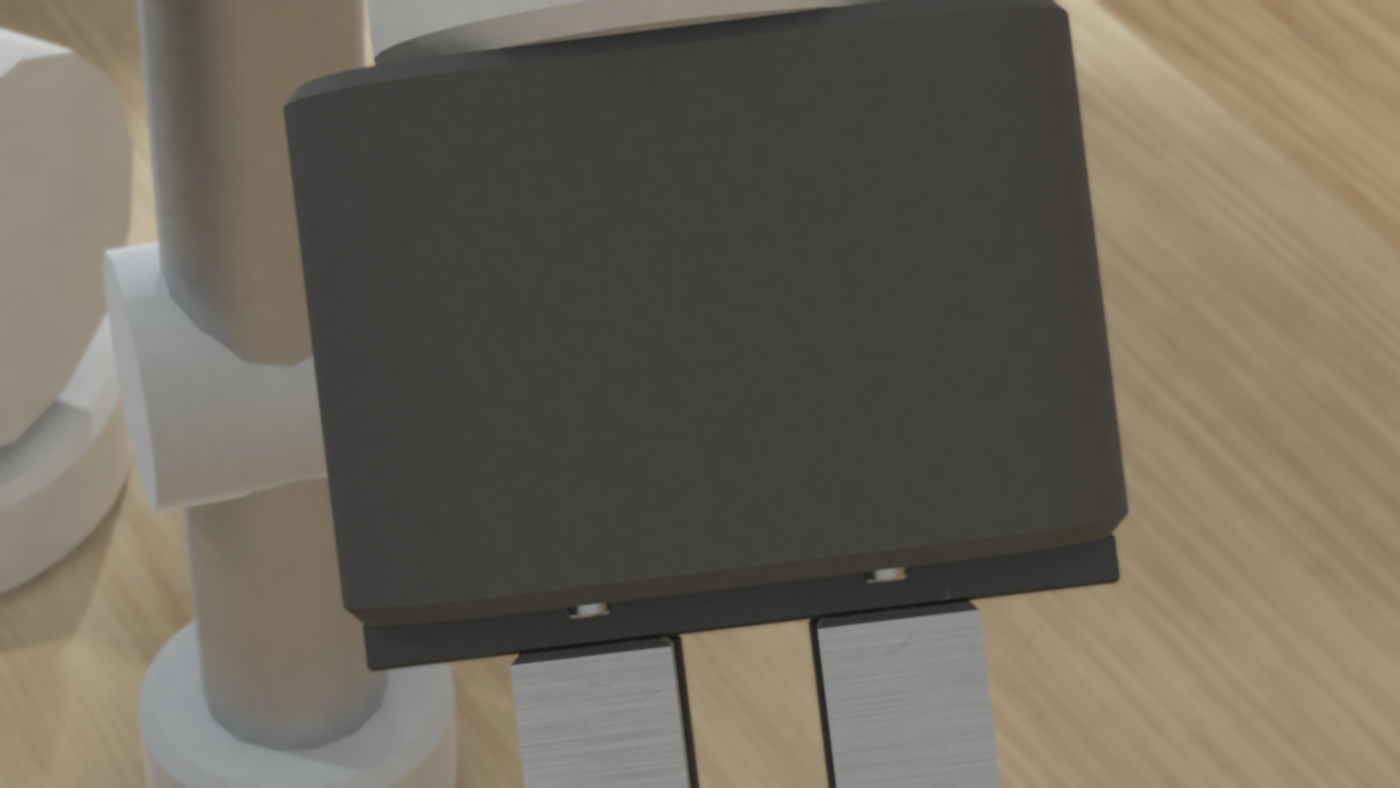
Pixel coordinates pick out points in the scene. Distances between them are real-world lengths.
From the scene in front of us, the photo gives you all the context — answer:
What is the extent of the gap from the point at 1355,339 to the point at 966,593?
22.97 inches

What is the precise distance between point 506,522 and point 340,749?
15.84 inches

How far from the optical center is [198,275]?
2.139 ft

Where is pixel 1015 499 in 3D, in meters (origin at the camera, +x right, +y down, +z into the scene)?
(0.035, 0.012, 0.352)

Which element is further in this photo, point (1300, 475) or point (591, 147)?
point (1300, 475)

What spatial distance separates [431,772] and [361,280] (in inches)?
16.21

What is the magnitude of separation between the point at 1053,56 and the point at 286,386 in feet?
1.101

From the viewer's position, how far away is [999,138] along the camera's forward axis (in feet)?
1.158

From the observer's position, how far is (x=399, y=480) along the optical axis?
35.5 cm

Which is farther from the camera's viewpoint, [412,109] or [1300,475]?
[1300,475]

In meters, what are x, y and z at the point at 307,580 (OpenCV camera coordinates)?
(-0.088, 0.042, 0.709)

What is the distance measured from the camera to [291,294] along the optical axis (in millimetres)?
653

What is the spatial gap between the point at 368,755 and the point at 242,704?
32 mm

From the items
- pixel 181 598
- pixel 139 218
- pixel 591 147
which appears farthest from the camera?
pixel 139 218

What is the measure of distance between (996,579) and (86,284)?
500 millimetres

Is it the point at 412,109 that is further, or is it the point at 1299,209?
the point at 1299,209

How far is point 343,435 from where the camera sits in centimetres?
36.0

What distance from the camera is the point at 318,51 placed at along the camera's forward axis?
2.016 ft

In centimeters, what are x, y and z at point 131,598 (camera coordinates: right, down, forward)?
(-15.0, 5.4, 83.1)

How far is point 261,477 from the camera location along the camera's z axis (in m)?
0.680

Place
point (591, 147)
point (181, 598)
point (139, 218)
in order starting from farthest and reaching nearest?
point (139, 218) → point (181, 598) → point (591, 147)

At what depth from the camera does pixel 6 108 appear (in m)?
0.769

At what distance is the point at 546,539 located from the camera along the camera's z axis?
13.85 inches
